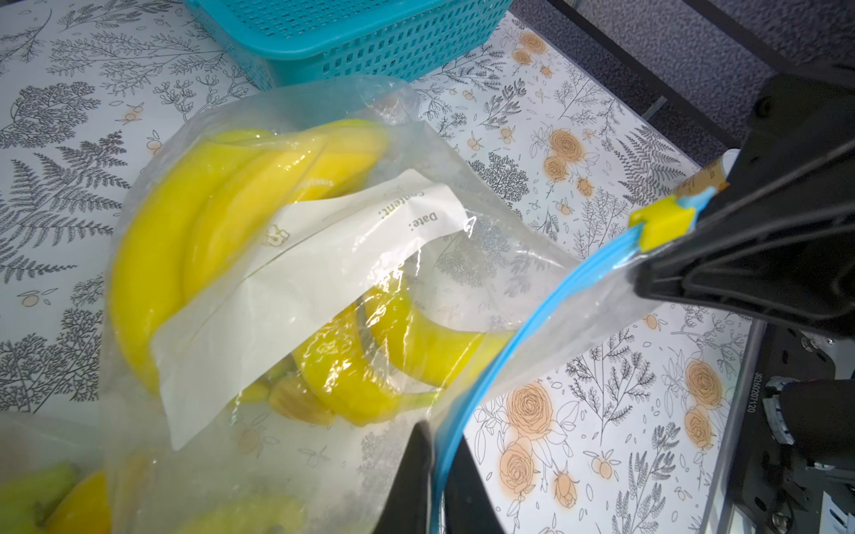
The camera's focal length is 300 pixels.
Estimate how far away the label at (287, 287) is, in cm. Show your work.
Physical size ≈ 4.4 cm
Edges: (255, 245), (319, 328)
Size in pixels = sqrt((319 - 255)^2 + (328 - 245)^2) = 105 px
Distance = focal length * physical size / size in pixels = 300 * 4.4 / 105 = 12.6 cm
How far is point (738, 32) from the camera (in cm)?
36.2
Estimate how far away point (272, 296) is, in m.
0.126
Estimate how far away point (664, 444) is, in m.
0.250
